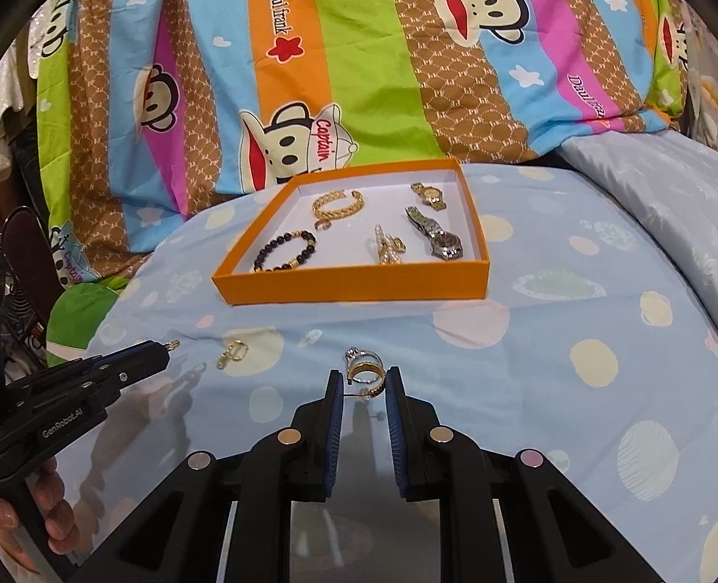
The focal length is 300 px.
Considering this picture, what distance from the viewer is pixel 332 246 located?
0.27m

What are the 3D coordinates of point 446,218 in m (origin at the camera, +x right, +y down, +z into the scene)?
(0.083, -0.070, 0.269)

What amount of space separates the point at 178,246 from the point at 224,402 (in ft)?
1.00

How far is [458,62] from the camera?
0.38 meters

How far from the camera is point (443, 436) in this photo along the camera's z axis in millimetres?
74

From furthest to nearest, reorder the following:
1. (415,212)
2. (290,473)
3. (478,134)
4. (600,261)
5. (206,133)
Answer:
(206,133), (478,134), (415,212), (600,261), (290,473)

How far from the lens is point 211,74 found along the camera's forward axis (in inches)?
16.16

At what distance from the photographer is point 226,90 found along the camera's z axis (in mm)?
415

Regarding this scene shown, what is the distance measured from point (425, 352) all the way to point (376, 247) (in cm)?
11.8

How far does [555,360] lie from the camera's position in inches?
5.50

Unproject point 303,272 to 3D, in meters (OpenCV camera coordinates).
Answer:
(-0.037, -0.013, 0.198)

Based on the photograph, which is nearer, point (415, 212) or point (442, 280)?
point (442, 280)

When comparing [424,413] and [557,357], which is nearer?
[424,413]

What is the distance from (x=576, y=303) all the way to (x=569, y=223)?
113 mm

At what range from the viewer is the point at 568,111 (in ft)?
1.08

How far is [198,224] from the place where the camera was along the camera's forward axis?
0.41 m

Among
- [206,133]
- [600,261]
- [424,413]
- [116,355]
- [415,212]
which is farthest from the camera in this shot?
[206,133]

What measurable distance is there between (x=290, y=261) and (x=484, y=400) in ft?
0.63

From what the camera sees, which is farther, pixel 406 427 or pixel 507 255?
pixel 507 255

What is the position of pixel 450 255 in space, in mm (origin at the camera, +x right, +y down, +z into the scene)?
(70, -28, 219)

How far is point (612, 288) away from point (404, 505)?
206 mm

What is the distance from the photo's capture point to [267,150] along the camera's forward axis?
17.58 inches

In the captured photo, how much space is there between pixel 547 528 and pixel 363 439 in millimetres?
109
